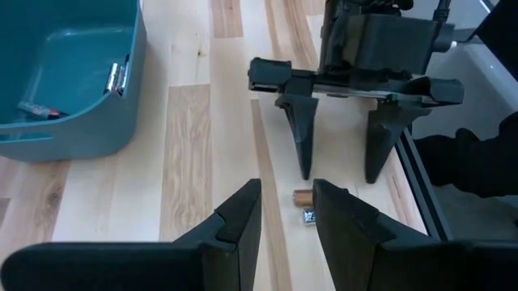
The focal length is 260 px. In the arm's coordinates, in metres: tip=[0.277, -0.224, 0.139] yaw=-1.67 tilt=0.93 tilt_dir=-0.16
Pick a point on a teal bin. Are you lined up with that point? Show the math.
Teal bin: pixel (69, 37)
Spot straight below the gripper: (262, 256)
Offset right in the picture ≈ -0.238 m
Offset up in the picture ≈ 0.243 m
Picture right, in the arm's axes = (cos(yaw), sin(yaw)) = (cos(-1.67), sin(-1.67)) = (-0.099, -0.995)
Picture up, in the arm's axes = (-sin(yaw), cos(yaw)) = (0.995, -0.099)
Move = offset right * picture right + offset up * picture up = -0.238 * (-0.099, -0.995) + 0.243 * (0.995, -0.099) = (0.265, 0.213) m
Goal = tip + move = (0.277, -0.224) + (0.265, 0.213) = (0.542, -0.011) m
Distance to move = sqrt(0.265^2 + 0.213^2) = 0.340 m
Lined up (within 0.02 m)? 0.340 >= 0.02, so no
